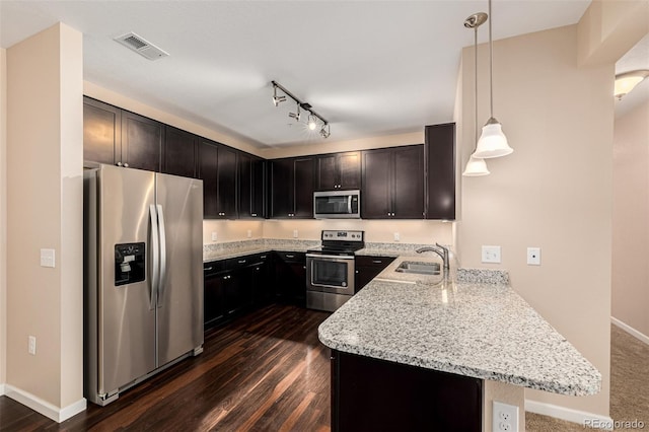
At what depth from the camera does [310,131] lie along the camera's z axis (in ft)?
13.7

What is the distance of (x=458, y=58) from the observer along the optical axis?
221 cm

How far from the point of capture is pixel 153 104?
3.14 meters

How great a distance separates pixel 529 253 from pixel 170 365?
122 inches

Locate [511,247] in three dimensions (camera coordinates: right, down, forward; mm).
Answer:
(1281, 219, 1948)

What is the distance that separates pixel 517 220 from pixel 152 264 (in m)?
2.84

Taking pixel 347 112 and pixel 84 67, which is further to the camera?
pixel 347 112

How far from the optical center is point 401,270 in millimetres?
2717

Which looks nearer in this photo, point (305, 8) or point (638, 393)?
point (305, 8)

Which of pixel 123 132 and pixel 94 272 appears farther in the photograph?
pixel 123 132

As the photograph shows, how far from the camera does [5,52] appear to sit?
2.20 meters

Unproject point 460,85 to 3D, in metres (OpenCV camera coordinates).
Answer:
(1.03, -0.99, 2.15)

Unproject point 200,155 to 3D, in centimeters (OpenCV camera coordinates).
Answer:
(-159, -77, 364)

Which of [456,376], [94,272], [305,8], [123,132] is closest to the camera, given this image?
[456,376]

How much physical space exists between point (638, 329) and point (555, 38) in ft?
11.1

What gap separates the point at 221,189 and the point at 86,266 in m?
2.03

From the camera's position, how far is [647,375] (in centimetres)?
243

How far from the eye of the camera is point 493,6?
1.66 metres

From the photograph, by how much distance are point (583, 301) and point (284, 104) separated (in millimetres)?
3055

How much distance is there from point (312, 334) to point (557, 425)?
7.47 feet

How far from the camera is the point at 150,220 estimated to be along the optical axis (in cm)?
241

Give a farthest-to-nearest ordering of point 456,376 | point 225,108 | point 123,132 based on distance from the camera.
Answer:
point 225,108 > point 123,132 > point 456,376

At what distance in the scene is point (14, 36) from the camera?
2.04 meters
